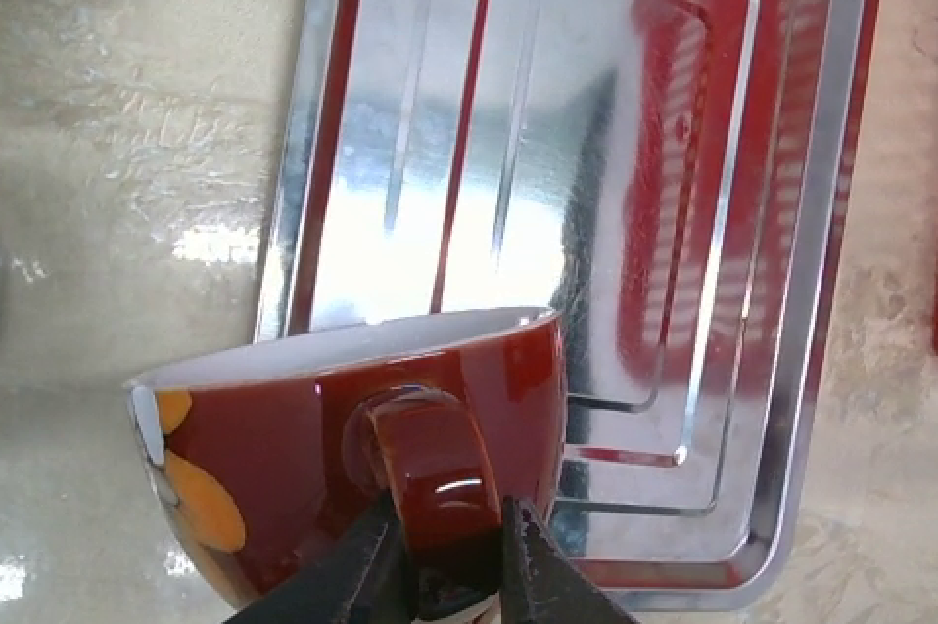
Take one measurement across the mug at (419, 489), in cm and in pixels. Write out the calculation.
Real size ≈ 8.2 cm
Endpoints: (173, 527), (557, 469)
Size in pixels = √((557 - 173)² + (527 - 469)²) = 388 px
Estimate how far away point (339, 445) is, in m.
0.140
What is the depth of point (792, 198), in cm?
35.9
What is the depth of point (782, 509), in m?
0.370
